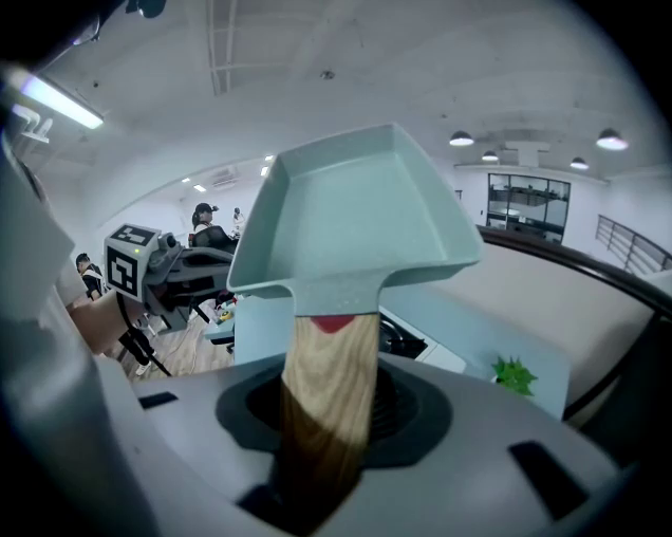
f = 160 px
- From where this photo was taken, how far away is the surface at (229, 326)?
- 1027 mm.
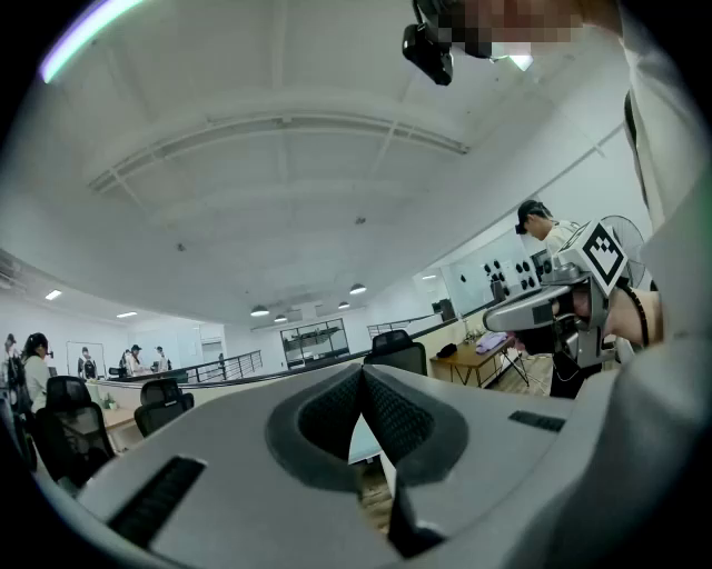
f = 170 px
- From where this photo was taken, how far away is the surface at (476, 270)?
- 4584 mm.
